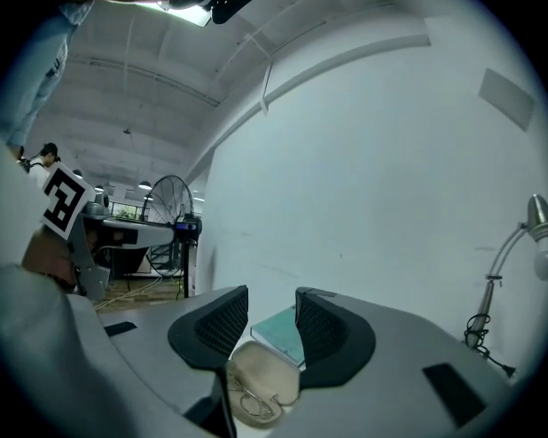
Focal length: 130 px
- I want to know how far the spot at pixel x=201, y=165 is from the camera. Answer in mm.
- Maybe 2065 millimeters.
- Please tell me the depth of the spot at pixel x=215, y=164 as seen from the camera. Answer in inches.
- Somewhere near 57.5 inches.
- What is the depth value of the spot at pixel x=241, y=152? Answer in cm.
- The spot at pixel x=241, y=152 sits about 103.6 centimeters away.
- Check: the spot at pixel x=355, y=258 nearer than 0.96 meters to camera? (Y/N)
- Y
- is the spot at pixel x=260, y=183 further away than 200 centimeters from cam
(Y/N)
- N
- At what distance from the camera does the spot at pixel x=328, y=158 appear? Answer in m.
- Close to 0.504 meters.
